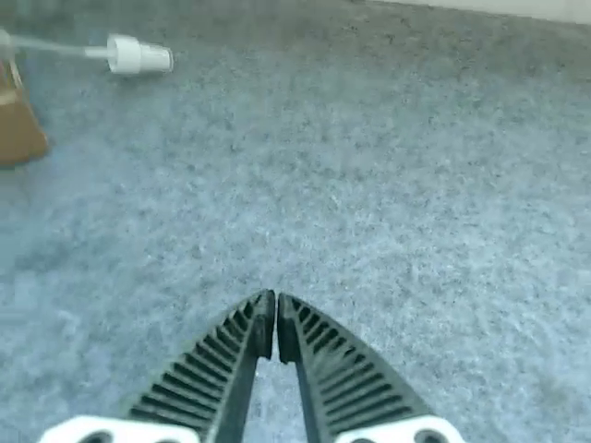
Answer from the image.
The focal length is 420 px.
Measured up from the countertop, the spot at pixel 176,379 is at 10 cm.
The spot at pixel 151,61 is 2 cm above the countertop.
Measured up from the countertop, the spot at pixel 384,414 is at 11 cm.
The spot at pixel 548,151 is 0 cm above the countertop.
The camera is 20 cm above the countertop.
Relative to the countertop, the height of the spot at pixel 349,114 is 0 cm.
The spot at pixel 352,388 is 11 cm above the countertop.
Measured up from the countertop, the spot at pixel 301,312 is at 9 cm.
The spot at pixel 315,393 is 10 cm above the countertop.
